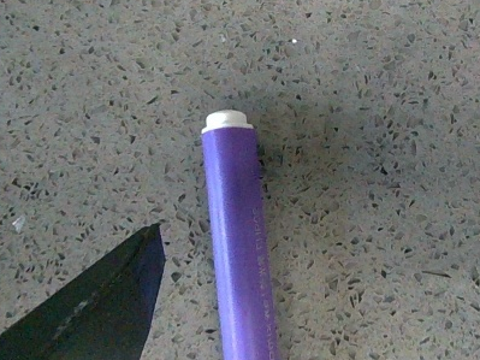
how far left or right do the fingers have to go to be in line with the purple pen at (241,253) left by 28 millimetres
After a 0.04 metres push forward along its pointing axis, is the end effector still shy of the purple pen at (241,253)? no
